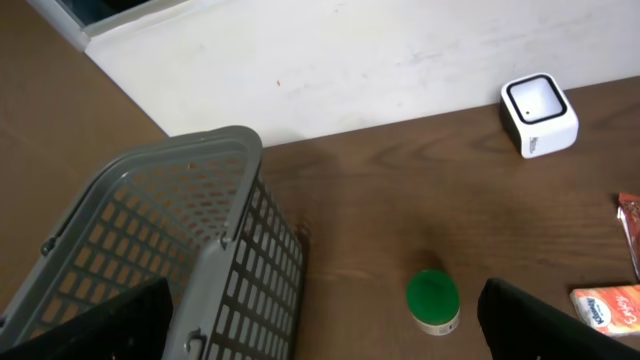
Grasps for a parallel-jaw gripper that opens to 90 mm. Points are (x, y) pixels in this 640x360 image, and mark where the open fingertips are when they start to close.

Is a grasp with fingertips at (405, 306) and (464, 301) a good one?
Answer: Yes

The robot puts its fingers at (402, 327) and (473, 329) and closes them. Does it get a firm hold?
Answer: No

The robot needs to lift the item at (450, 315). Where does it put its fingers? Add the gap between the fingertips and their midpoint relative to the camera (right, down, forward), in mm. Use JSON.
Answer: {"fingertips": [[402, 308], [466, 297]], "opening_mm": 85, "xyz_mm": [149, 164, 433]}

